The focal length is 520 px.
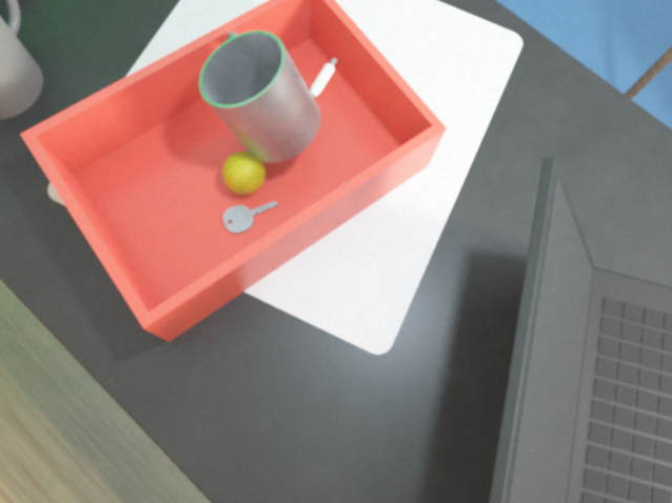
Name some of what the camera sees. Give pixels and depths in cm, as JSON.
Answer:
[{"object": "key", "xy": [243, 217], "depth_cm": 49.4}, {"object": "plug", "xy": [322, 78], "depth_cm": 47.8}, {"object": "ball", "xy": [243, 173], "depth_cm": 47.1}, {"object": "mug", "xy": [271, 112], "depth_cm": 41.1}]

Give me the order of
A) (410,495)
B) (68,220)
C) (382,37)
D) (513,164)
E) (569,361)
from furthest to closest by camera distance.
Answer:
(382,37) → (513,164) → (68,220) → (410,495) → (569,361)

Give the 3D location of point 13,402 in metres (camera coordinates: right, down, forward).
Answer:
(-0.342, 0.160, 0.552)

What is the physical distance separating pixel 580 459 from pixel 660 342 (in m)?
0.13

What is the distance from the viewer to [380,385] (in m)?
0.46

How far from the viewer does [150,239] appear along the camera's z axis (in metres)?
0.49

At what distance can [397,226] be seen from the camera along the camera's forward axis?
50.6 centimetres

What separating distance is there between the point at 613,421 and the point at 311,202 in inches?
13.07

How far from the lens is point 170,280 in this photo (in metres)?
0.48

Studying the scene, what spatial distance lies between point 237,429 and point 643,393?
0.35 m

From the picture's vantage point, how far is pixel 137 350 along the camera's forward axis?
0.46 m

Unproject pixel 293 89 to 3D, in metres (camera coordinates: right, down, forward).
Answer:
(-0.034, -0.129, 0.417)

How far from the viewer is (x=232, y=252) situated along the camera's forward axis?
48.7 cm

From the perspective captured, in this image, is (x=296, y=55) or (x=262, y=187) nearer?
(x=262, y=187)

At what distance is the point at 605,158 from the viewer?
0.54 metres

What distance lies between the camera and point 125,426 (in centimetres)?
80.0

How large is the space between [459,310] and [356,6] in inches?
13.96

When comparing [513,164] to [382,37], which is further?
[382,37]
